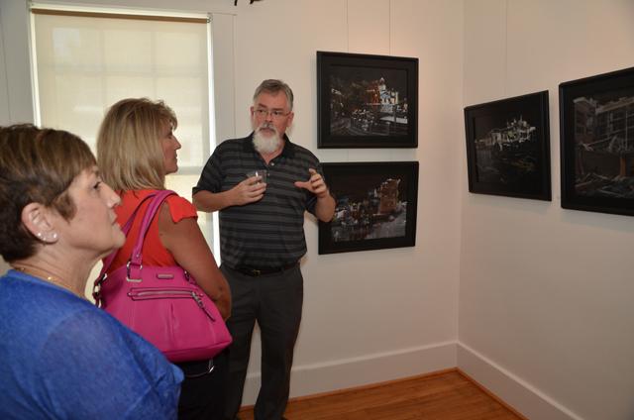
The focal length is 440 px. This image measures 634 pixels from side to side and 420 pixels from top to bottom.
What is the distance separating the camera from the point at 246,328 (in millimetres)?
2480

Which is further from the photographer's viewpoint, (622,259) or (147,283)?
(622,259)

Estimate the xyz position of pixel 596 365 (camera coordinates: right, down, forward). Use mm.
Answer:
(1485, 822, 2318)

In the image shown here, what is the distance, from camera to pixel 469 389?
3139 millimetres

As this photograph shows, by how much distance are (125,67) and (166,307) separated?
1867 millimetres

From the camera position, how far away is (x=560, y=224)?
2.50 meters

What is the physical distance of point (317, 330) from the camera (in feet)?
10.0

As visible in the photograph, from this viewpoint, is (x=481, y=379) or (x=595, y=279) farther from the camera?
(x=481, y=379)

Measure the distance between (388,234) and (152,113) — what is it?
2.09 meters

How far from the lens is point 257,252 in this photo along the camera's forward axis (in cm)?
237

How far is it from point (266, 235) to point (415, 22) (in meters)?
1.90

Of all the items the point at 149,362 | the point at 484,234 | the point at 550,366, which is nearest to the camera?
the point at 149,362

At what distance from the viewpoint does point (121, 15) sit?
8.31 ft

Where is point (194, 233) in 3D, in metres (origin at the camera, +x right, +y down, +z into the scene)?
(-0.38, 0.07, 1.36)

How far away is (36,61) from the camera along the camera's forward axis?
2.46 m

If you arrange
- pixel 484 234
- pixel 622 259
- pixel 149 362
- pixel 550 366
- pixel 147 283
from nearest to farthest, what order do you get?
pixel 149 362, pixel 147 283, pixel 622 259, pixel 550 366, pixel 484 234

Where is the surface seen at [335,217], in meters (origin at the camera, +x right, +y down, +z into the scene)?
(0.13, 0.05, 2.99)

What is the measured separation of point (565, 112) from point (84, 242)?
239 centimetres

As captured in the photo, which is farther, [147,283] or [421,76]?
[421,76]

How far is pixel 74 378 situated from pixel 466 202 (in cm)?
301

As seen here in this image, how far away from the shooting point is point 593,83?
7.11 feet

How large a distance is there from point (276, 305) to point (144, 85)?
153 centimetres

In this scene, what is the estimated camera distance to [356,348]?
3.19 m
